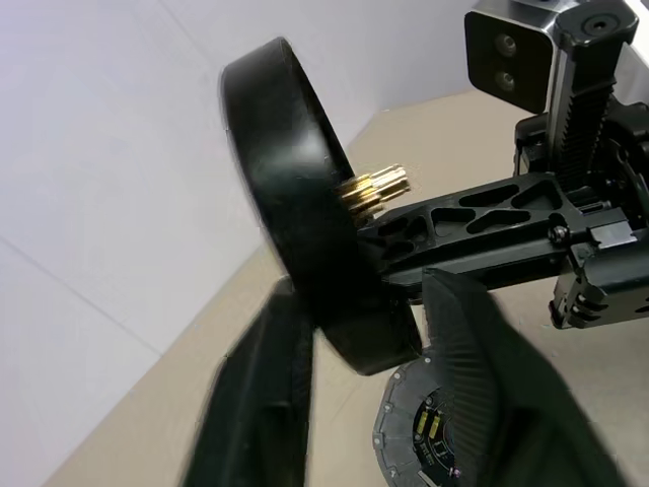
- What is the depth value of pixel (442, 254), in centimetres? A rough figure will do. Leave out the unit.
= 11
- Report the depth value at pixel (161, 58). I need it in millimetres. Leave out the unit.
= 591
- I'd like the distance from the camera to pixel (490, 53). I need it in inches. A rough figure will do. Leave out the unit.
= 5
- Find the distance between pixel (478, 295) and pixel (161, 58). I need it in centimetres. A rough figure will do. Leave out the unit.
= 65
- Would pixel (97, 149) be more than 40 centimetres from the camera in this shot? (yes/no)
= yes
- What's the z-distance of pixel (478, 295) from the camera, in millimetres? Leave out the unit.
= 84
